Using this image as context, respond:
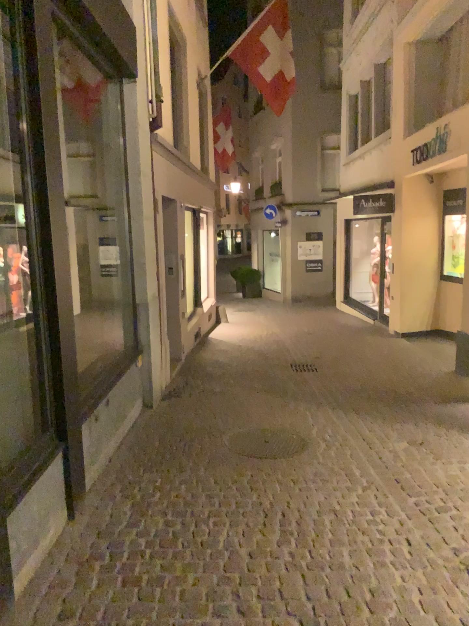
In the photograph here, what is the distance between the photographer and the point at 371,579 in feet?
8.12

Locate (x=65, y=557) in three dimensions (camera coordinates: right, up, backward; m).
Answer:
(-0.85, -1.27, -2.65)

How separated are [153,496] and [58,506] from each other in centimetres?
64

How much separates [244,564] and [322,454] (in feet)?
5.28

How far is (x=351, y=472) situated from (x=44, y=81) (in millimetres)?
3151

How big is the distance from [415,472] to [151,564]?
2.02 m

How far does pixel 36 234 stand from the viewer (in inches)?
110

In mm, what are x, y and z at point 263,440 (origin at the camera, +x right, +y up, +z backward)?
(253, -1115, -4348)

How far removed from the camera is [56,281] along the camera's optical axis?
284cm

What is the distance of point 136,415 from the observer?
4.94 metres

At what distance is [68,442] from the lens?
297 centimetres

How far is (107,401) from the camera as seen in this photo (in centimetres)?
405

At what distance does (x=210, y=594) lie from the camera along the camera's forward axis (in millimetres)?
2363

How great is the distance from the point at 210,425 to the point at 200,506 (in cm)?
155

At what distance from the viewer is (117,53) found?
13.7ft

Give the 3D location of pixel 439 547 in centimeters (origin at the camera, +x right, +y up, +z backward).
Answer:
(108, -127, -274)

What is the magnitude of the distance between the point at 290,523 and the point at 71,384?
4.87ft

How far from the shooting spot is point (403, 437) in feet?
14.3
